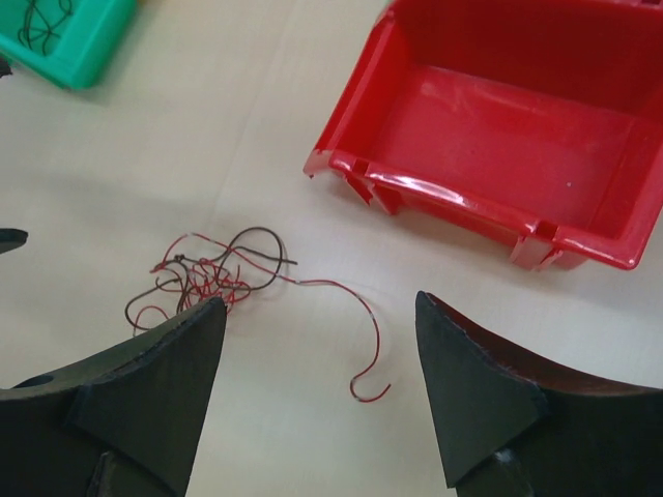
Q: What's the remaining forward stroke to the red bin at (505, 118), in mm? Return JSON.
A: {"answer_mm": 149}
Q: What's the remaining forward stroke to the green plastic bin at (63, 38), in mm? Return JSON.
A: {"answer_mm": 283}
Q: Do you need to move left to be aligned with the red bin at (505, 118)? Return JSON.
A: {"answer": false}
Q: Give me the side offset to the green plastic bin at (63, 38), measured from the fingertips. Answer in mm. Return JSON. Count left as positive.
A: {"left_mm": 225}
